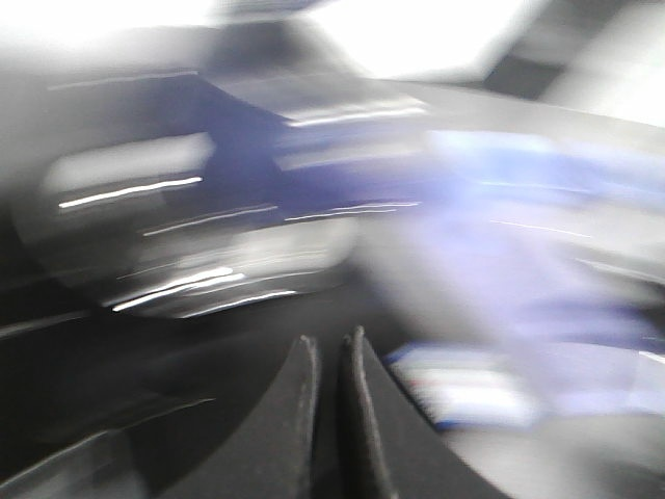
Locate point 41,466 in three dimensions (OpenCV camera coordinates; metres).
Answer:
(-0.134, 0.110, 0.235)

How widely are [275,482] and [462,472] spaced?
0.075ft

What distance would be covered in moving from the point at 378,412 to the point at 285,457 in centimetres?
1.8

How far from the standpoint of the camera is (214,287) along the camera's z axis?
1.150 feet

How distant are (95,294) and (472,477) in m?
0.30

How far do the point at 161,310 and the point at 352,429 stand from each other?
26.7cm

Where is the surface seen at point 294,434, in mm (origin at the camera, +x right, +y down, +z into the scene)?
(-5, 29, 71)

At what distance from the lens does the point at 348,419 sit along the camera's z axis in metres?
0.09

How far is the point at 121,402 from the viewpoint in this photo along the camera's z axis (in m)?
0.27

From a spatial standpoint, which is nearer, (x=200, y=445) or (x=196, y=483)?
(x=196, y=483)

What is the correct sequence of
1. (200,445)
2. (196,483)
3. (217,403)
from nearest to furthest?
(196,483), (200,445), (217,403)

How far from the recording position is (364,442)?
0.07 meters

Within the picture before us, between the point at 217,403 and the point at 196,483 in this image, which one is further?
the point at 217,403

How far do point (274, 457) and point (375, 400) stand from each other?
0.069ft

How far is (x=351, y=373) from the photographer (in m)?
0.09

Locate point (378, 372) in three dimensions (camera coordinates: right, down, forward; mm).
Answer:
(8, 26, 91)

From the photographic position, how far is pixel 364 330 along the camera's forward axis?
0.37 meters

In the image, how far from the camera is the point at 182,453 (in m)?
0.26

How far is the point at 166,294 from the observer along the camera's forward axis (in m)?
0.33

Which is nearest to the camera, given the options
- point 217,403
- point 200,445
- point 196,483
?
point 196,483

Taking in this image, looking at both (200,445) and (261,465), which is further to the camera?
(200,445)

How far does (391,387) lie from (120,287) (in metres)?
0.28

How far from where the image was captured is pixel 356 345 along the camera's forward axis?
3.95 inches
